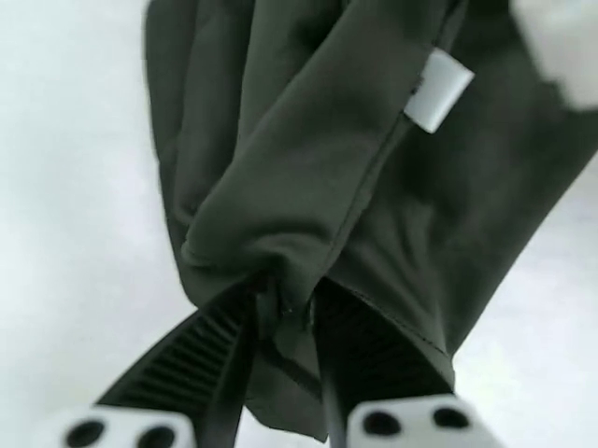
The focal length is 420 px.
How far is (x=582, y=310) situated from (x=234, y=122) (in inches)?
5.93

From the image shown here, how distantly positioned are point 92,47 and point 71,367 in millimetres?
153

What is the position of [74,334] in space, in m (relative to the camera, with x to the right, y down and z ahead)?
(-0.109, 0.054, 0.206)

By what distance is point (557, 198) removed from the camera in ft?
0.49

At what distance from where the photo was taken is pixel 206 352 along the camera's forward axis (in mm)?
95

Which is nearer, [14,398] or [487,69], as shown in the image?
[487,69]

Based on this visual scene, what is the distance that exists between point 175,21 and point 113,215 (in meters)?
0.08

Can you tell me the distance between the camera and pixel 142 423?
0.235ft

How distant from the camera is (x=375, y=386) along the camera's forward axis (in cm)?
8.4

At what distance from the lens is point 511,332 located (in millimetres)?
171

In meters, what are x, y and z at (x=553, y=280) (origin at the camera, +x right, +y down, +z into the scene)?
(0.097, 0.021, 0.161)

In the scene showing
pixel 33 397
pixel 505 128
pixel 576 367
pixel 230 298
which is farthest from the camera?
pixel 33 397

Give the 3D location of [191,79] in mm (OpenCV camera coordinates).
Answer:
(-39, -52, 152)

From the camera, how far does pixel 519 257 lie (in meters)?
0.16

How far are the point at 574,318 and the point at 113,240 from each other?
0.630 ft

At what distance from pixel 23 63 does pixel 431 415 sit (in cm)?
18.7

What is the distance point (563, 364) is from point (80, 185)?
213 mm

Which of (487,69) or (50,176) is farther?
(50,176)

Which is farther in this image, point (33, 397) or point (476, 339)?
point (33, 397)

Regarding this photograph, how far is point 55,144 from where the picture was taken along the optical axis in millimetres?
175

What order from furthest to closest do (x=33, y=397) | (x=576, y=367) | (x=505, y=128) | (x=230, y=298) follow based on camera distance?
(x=33, y=397) → (x=576, y=367) → (x=505, y=128) → (x=230, y=298)

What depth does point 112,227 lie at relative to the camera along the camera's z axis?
184 mm

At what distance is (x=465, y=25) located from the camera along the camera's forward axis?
0.437 feet
